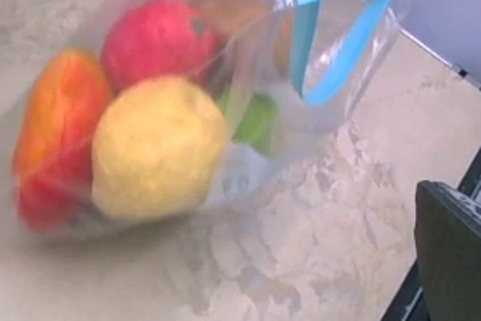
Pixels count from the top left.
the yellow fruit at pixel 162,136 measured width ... 0.071 m
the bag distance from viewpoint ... 0.369 m
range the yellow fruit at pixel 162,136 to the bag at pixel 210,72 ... 0.042 m
